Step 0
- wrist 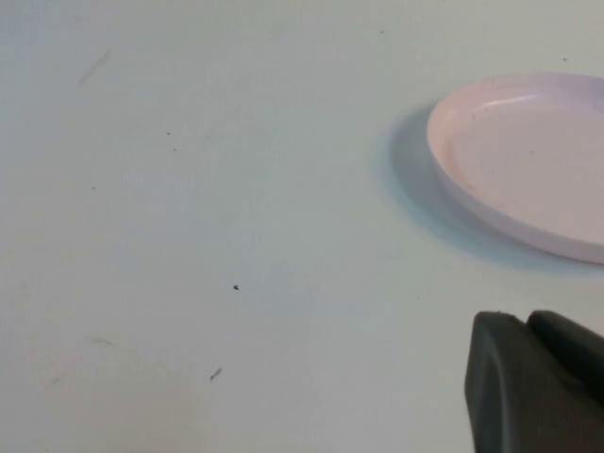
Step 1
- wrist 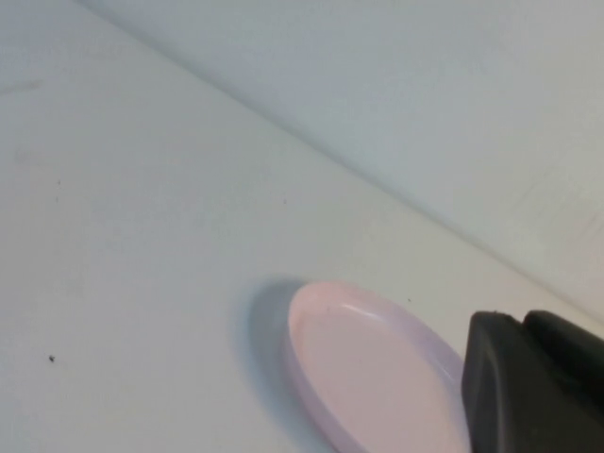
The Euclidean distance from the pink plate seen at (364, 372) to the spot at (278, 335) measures 0.070 m.
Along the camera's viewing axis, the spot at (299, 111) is 0.794 m out.
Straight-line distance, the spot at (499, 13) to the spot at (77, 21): 0.515 m.
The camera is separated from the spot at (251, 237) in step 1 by 0.486 m.
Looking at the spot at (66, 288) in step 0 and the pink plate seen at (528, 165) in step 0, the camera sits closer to the spot at (66, 288) in step 0.
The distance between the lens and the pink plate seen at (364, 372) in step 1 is 0.409 m.
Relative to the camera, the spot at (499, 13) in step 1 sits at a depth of 0.707 m.
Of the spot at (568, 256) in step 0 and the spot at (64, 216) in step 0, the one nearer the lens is the spot at (568, 256) in step 0.
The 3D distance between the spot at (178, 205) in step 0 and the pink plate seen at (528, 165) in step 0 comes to 0.224 m.
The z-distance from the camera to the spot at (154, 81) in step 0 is 0.480 m.
